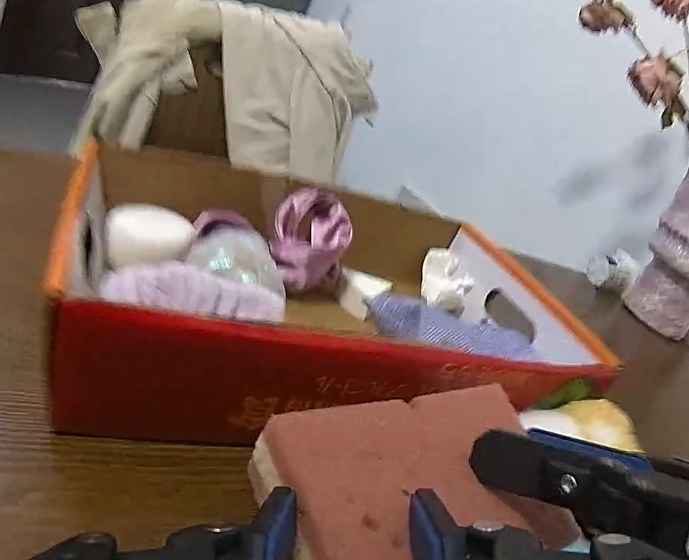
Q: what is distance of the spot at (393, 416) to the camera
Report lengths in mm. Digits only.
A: 180
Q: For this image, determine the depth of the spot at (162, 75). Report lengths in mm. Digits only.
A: 982
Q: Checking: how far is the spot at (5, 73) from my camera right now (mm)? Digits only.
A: 3815
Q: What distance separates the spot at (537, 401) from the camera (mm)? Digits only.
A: 312
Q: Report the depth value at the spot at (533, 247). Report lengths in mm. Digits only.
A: 1143
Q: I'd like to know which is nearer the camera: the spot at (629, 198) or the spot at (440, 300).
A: spot at (440, 300)
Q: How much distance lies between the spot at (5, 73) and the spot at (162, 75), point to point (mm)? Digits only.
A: 3903
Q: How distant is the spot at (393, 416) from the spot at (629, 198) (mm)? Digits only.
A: 922
